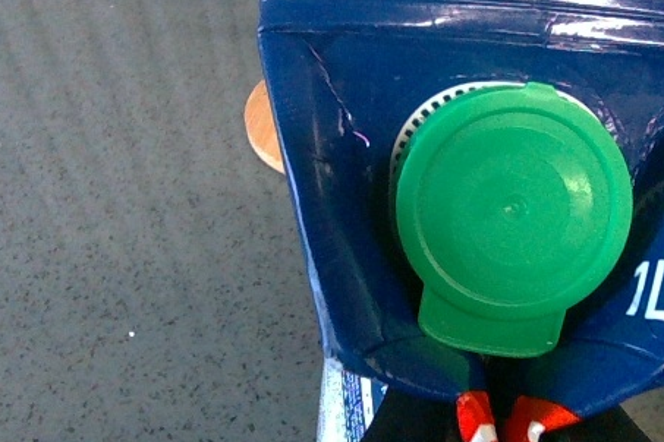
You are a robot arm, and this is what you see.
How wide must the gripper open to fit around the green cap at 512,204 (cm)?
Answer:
2.8 cm
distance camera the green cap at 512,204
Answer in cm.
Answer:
7.0 cm
